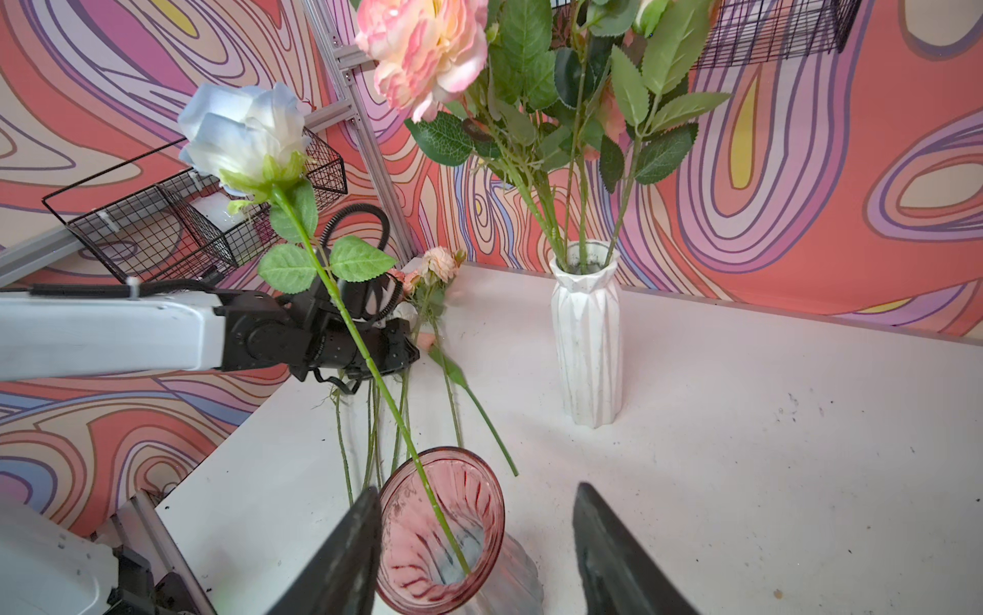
**Question:** From the viewpoint of someone facing the lens, which side is the pink bloom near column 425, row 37 on when compared to the white ribbed vase, right or left?
**Answer:** Right.

**Question:** For the white ribbed vase and the pink bloom to be equally far from the camera by moving only the white ribbed vase, should the white ribbed vase go toward the camera or away from the camera?
**Answer:** Toward the camera.

**Question:** Were the wrist camera rolled upside down about its lens axis, would the white ribbed vase show up to the right or left of the pink bloom?
**Answer:** Left.

**Question:** Towing the pink bloom and the white ribbed vase away from the lens together, is the white ribbed vase the trailing one?
**Answer:** No.

